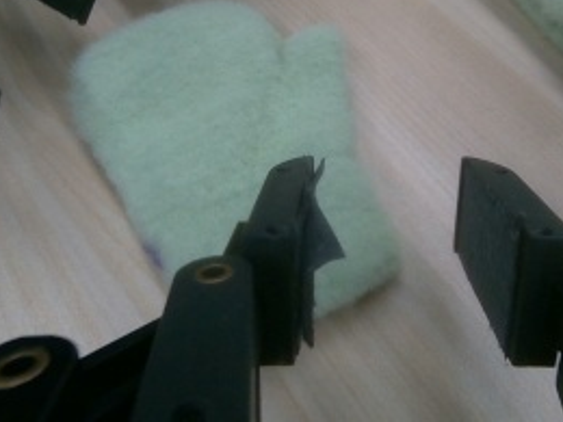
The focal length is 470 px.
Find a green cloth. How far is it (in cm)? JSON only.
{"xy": [208, 100], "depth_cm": 14.4}
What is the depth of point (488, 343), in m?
0.12
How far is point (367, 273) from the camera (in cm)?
12.6
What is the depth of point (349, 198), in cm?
12.4
